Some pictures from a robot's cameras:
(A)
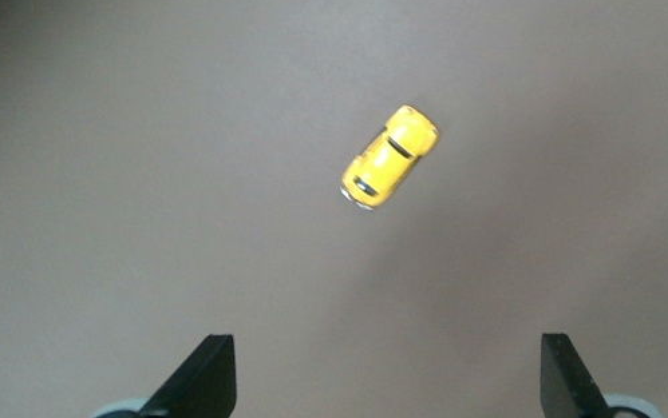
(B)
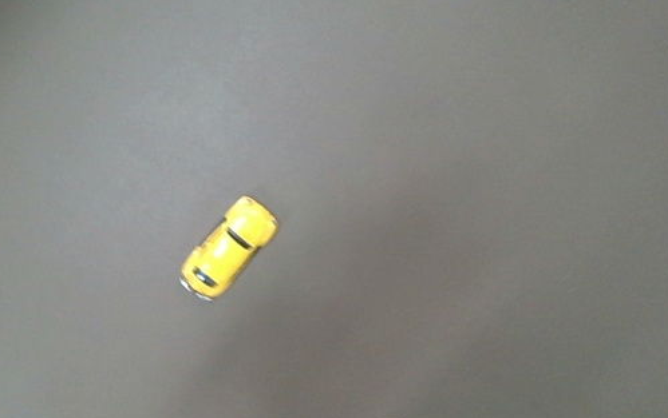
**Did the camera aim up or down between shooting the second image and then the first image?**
down

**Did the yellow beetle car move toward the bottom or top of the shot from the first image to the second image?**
bottom

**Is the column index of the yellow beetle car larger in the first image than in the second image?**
yes

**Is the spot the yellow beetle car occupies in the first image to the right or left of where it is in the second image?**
right

